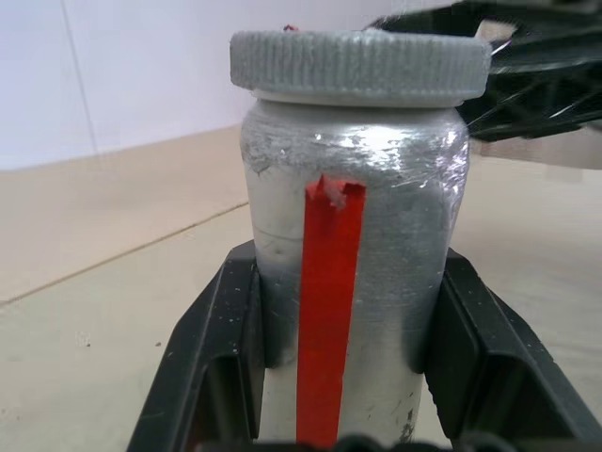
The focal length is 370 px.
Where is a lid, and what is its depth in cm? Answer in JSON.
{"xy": [360, 67], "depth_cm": 5.5}
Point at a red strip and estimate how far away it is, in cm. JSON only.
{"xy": [327, 311], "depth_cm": 6.2}
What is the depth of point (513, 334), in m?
0.061
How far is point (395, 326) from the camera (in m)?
0.068
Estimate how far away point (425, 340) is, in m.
0.075
